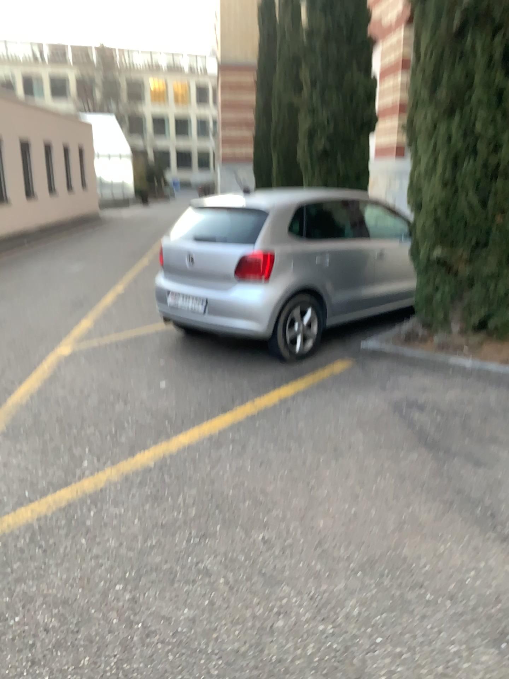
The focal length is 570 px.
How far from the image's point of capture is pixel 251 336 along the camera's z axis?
4.61m

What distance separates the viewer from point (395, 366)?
441 cm

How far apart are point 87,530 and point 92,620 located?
57 cm

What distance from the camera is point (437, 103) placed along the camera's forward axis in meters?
4.44

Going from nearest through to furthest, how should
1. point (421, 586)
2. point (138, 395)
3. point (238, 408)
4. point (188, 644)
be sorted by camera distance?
point (188, 644) < point (421, 586) < point (238, 408) < point (138, 395)

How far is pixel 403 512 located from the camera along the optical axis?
105 inches

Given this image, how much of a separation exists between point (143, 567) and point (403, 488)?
1343mm

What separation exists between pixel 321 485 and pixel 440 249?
269 centimetres

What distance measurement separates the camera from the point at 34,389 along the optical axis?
14.1 ft

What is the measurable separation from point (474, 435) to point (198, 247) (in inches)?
105

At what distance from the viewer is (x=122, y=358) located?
15.3 ft

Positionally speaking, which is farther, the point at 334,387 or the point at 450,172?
the point at 450,172

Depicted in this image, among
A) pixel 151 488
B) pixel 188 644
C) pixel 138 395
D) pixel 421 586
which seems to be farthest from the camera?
pixel 138 395

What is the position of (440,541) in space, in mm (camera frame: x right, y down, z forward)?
(813, 910, 2467)

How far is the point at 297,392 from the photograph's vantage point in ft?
13.0

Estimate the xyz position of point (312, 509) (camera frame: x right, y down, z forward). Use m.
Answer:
(0.28, 0.85, 2.71)

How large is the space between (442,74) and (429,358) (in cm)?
219

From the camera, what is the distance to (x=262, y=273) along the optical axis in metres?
4.63

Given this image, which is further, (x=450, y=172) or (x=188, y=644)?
(x=450, y=172)

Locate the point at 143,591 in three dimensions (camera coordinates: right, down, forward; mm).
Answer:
(-429, 1008, 2203)

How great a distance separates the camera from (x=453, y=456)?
10.5 ft

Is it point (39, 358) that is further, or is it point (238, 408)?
point (39, 358)

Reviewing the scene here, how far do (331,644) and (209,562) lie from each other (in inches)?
25.8
